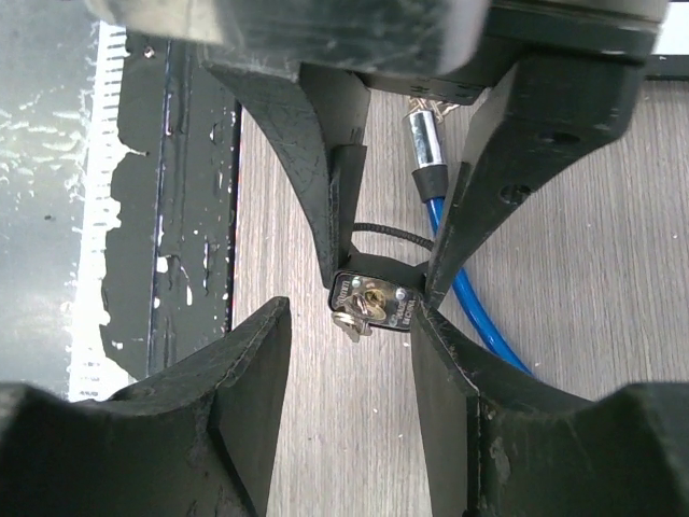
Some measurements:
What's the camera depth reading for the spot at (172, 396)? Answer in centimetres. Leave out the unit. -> 7.4
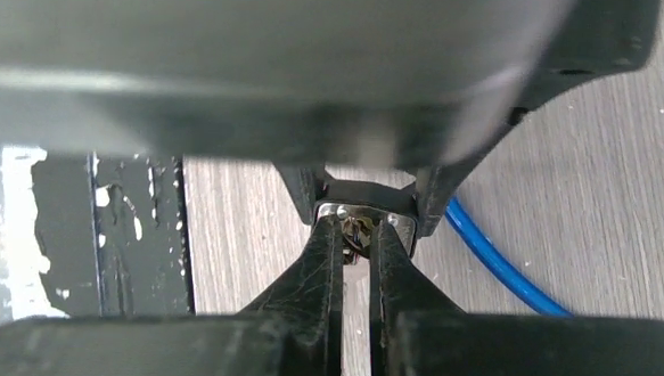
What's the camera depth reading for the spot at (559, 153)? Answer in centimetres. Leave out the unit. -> 28.9
